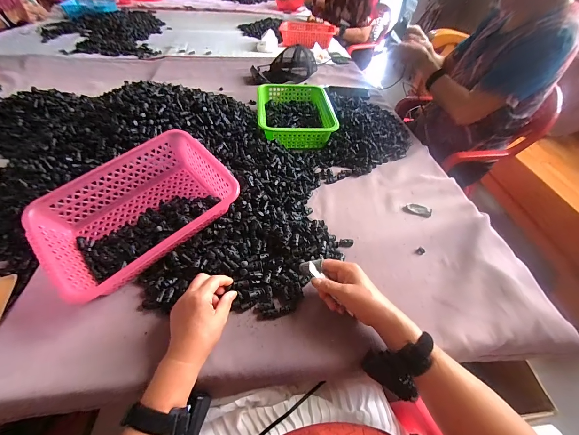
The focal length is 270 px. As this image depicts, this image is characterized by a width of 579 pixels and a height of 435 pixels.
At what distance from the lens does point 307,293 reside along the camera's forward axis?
0.464 metres

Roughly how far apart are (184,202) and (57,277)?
22.4 centimetres

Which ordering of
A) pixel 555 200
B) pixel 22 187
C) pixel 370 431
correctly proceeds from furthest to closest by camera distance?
pixel 555 200, pixel 22 187, pixel 370 431

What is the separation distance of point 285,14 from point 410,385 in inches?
102.54

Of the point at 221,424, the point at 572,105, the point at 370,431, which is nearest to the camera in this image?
the point at 370,431

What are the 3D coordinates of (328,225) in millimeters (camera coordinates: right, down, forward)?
(86, 17, 592)

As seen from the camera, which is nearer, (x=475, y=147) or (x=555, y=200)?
(x=475, y=147)

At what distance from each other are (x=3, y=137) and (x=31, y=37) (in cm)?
112.3

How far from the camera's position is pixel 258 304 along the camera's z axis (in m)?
0.450

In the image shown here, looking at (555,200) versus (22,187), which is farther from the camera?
(555,200)

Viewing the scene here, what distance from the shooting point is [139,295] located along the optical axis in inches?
17.69

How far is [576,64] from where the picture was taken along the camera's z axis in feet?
5.367

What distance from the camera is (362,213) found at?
2.055 ft

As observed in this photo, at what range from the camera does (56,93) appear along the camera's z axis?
0.818 m

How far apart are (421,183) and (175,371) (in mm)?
671

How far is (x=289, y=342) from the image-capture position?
41.2 centimetres

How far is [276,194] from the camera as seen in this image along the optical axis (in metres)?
0.596

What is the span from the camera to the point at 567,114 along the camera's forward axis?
1699 mm

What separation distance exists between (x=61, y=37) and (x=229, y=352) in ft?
6.257

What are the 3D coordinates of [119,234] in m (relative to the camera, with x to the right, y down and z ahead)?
(-0.317, 0.031, 0.501)

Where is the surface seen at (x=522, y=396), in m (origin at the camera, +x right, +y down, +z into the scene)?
(0.583, 0.445, 0.672)

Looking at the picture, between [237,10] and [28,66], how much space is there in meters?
1.684
